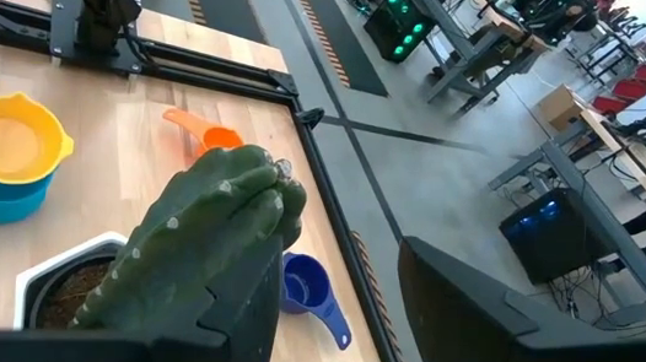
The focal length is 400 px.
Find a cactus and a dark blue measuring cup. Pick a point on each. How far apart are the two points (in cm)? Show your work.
Cactus: pixel (231, 203), depth ≈ 16.1 cm
Dark blue measuring cup: pixel (307, 292), depth ≈ 55.3 cm
Offset in the image plane ≈ 14.8 cm
Depth offset = 55.3 - 16.1 = 39.2 cm
Straight-line distance = sqrt(offset in the image plane^2 + depth offset^2) = sqrt(14.8^2 + 39.2^2) = 41.9 cm
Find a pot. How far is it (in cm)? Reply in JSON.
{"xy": [39, 279], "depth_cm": 28.7}
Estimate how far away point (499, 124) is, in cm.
418.8
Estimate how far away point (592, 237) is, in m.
2.481
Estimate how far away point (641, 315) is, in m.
2.540
